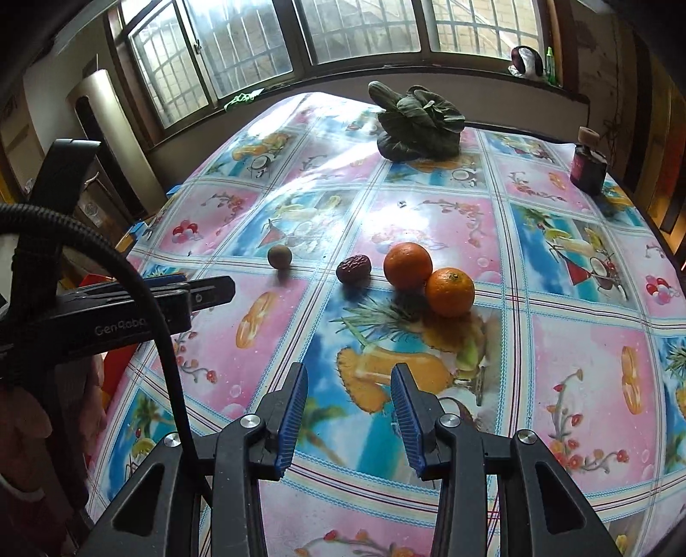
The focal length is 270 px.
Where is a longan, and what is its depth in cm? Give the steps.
Pixel: (280, 256)
Edge pixels: (279, 244), (279, 270)
Span in pixels = 270 - 244 = 26 px
Real span ~ 2.3 cm
Depth = focal length * real span / span in pixels = 270 * 2.3 / 26 = 23.9 cm
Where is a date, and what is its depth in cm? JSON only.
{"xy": [354, 269], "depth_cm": 19.4}
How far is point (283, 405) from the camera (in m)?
0.088
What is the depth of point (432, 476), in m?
0.064
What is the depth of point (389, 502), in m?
0.110
